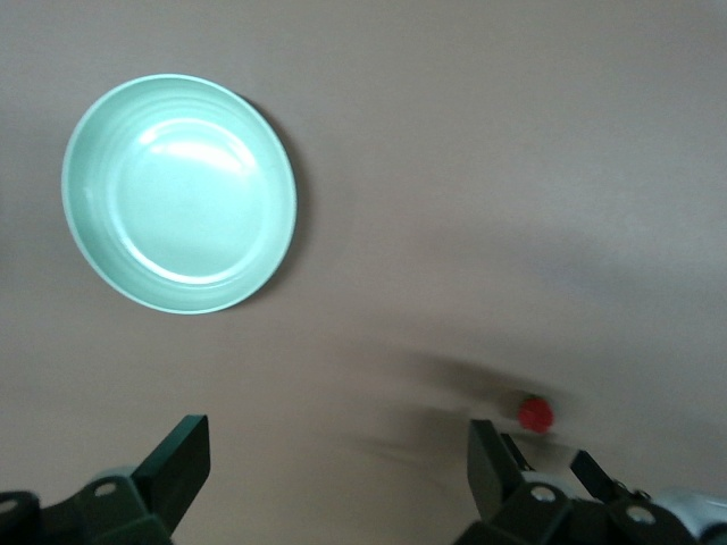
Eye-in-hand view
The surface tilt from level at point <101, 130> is 28 degrees.
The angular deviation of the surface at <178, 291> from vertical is 63 degrees.
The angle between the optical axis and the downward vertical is 12 degrees.
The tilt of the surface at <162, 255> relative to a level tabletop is 2 degrees.
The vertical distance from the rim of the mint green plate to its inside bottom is 1.9 centimeters.
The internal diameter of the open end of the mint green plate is 19.1 centimeters.
